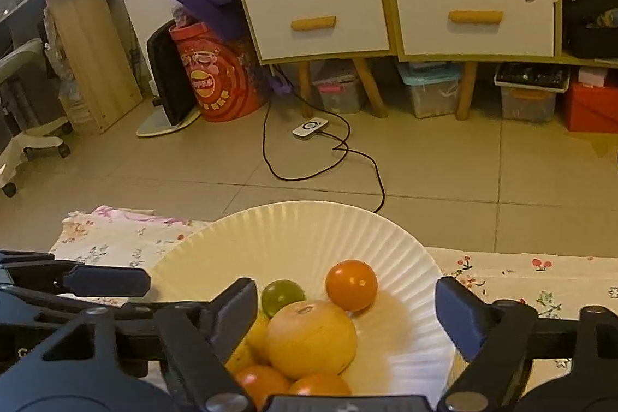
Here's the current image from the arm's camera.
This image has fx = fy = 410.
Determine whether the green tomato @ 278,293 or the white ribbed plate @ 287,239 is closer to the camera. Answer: the green tomato
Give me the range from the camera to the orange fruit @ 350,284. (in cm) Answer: 22.6 centimeters
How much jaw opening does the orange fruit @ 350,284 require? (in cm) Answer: 3.0 centimeters
